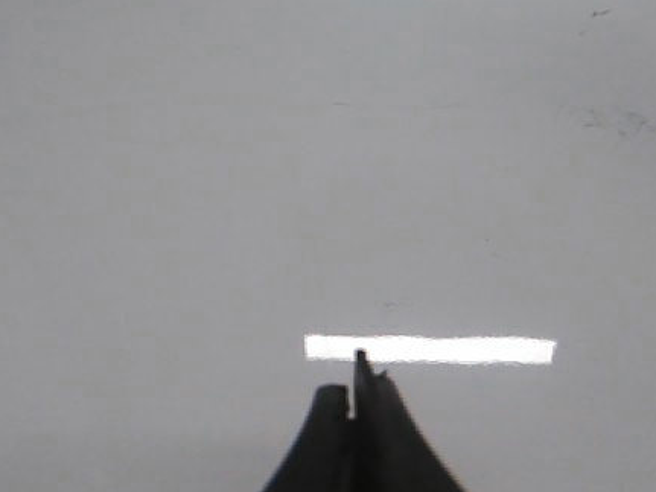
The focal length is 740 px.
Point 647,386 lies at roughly 31.8 cm from the camera.
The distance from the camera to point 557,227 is 33.7 cm.
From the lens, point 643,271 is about 33.0 cm away.
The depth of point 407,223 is 34.4 cm.
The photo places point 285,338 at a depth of 33.7 cm.
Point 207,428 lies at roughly 33.2 cm from the camera.
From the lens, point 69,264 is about 35.3 cm away.
